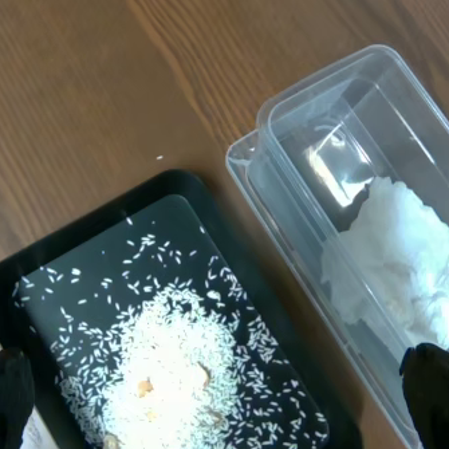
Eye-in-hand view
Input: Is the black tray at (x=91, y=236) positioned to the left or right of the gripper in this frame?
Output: left
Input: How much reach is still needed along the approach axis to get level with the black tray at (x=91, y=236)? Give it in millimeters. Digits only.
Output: 253
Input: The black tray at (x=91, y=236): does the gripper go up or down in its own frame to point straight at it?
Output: down
